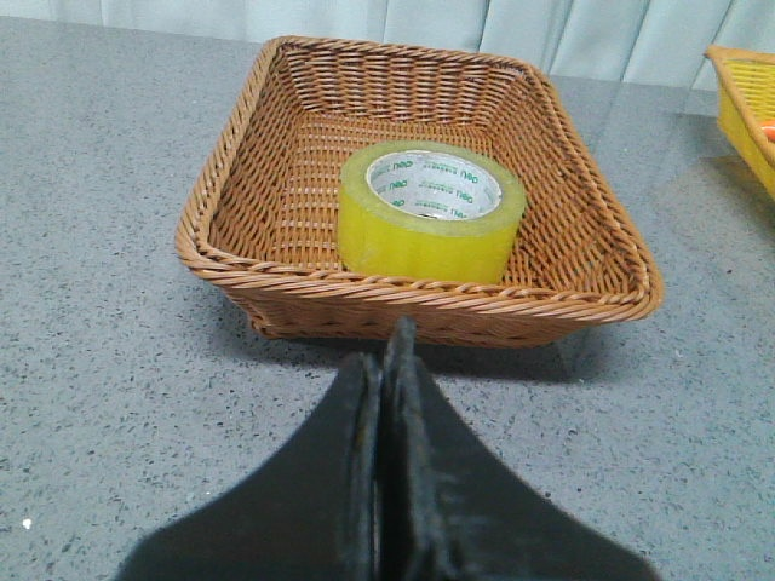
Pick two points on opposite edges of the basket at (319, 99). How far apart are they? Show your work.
True size ≈ 24.4 cm
Opposite edges: (195, 183), (616, 201)
Size in the image = sqrt((616 - 195)^2 + (201 - 183)^2) = 421 px
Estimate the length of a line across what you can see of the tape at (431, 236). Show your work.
True size ≈ 10.3 cm
Opposite edges: (339, 203), (520, 217)
Size in the image = sqrt((520 - 339)^2 + (217 - 203)^2) = 182 px
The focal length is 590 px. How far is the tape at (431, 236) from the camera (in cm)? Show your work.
Distance from the camera = focal length * true size / size in the image = 590 * 10.3 / 182 = 33.4 cm
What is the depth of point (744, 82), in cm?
60.8
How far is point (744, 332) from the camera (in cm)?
37.9
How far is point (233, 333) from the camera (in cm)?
32.5
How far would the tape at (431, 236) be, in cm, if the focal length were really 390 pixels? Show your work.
Distance from the camera = focal length * true size / size in the image = 390 * 10.3 / 182 = 22.1 cm
